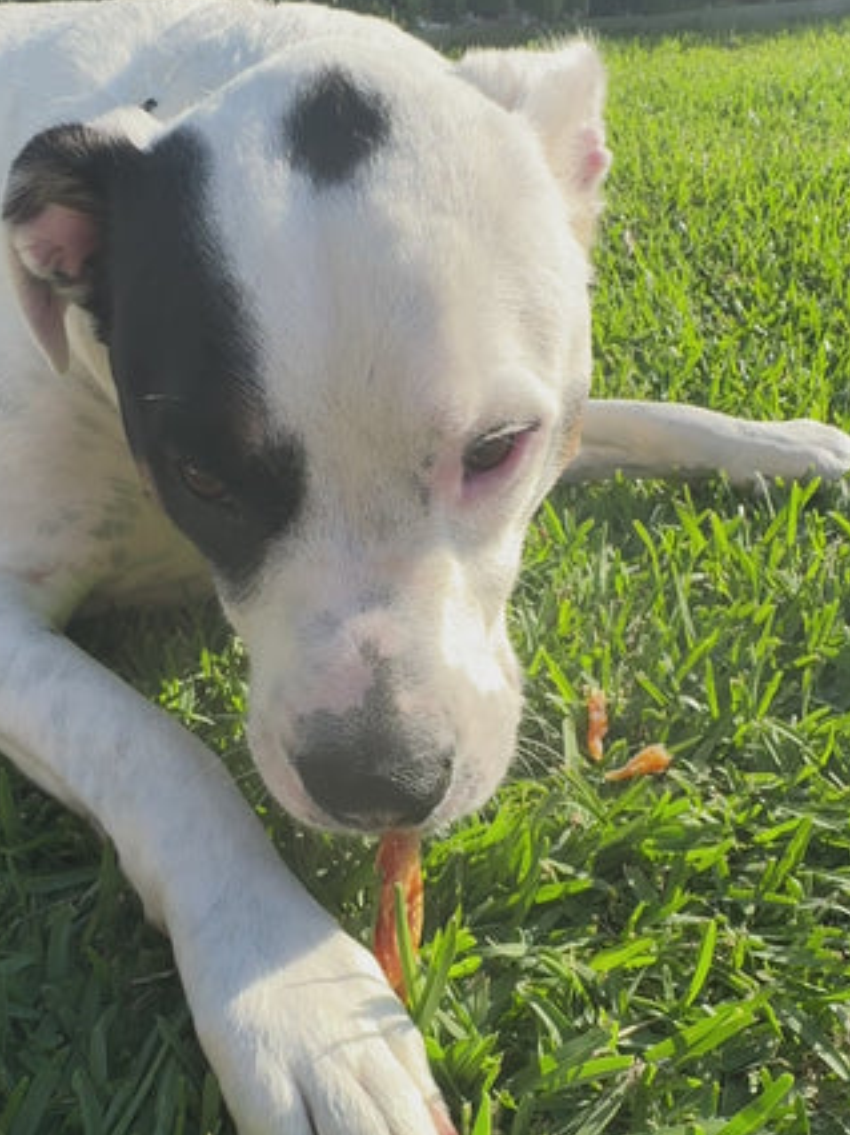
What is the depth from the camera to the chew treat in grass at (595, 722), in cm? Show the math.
Opposite edges: (598, 689), (596, 763)
Physical span across the line of sight ≈ 2.5 cm
Span in the image = √((598 − 596)² + (763 − 689)²) = 74 px
Focal length ≈ 1100 px
Distance from the camera = focal length × physical span / span in the image = 1100 × 2.5 / 74 = 37.2 cm
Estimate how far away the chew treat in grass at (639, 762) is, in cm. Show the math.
Opposite edges: (607, 773), (672, 759)
Physical span across the line of sight ≈ 2.2 cm
Span in the image = √((672 − 607)² + (773 − 759)²) = 66 px
Distance from the camera = focal length × physical span / span in the image = 1100 × 2.2 / 66 = 36.7 cm
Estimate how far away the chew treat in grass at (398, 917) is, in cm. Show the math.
Opposite edges: (406, 834), (398, 996)
Physical span across the line of sight ≈ 4.5 cm
Span in the image = √((406 − 398)² + (996 − 834)²) = 162 px
Distance from the camera = focal length × physical span / span in the image = 1100 × 4.5 / 162 = 30.6 cm
